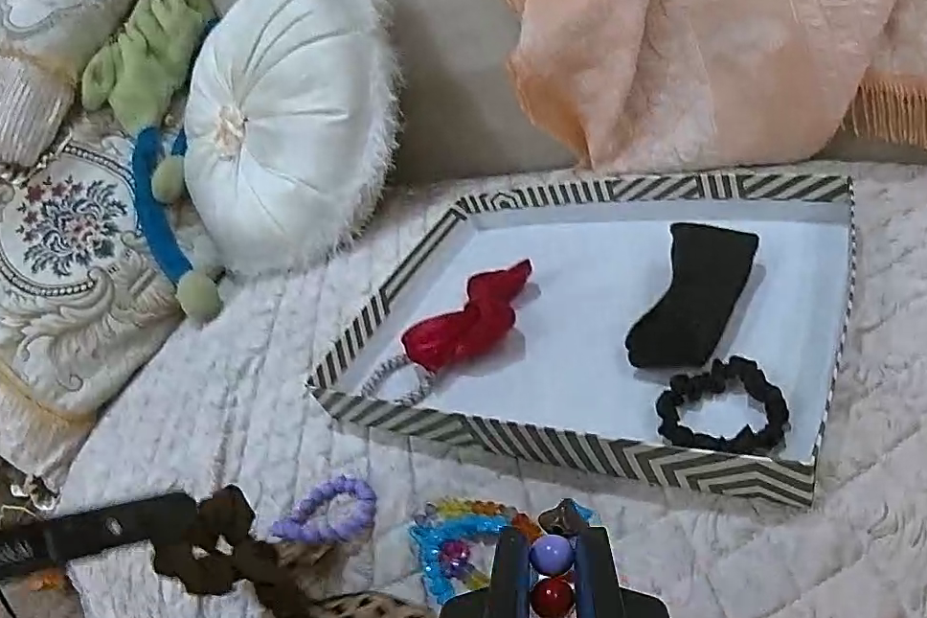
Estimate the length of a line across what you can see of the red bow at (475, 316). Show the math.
Physical size ≈ 10.4 cm
Edges: (417, 364), (532, 271)
Size in pixels = √((532 − 417)² + (364 − 271)²) = 148 px
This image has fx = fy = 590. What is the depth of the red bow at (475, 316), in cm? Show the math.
Distance = focal length × physical size ÷ size in pixels = 590 × 10.4 ÷ 148 = 41.5 cm
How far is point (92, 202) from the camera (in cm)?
65.1
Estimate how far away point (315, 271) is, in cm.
61.9
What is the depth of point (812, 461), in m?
0.214
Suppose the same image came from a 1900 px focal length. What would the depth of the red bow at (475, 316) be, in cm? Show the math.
Distance = focal length × physical size ÷ size in pixels = 1900 × 10.4 ÷ 148 = 133.5 cm
